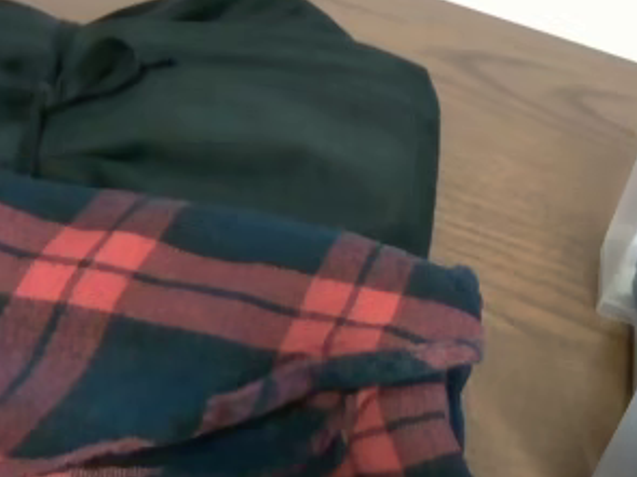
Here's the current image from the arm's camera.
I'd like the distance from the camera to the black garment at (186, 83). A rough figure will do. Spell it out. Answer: thirty-three centimetres
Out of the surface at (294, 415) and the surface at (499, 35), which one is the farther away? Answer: the surface at (499, 35)
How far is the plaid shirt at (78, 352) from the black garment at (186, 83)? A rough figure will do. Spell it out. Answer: fifteen centimetres
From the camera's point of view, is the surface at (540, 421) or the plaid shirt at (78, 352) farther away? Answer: the surface at (540, 421)
